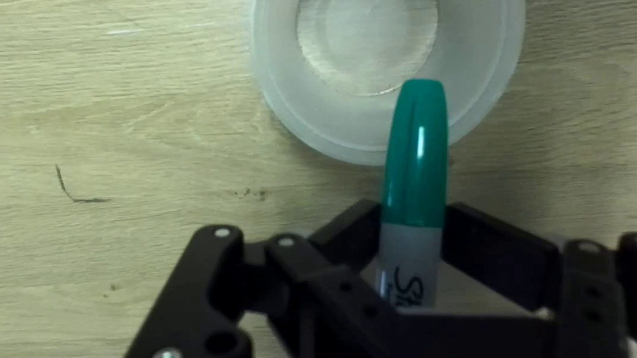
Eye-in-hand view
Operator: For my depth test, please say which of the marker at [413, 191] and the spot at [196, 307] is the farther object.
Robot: marker at [413, 191]
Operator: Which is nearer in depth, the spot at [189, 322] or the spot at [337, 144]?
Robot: spot at [189, 322]
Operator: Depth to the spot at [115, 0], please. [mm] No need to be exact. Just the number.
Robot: 245
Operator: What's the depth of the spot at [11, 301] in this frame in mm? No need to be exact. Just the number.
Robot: 312
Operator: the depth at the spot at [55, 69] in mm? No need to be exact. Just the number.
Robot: 258
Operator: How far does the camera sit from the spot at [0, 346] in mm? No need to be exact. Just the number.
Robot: 325
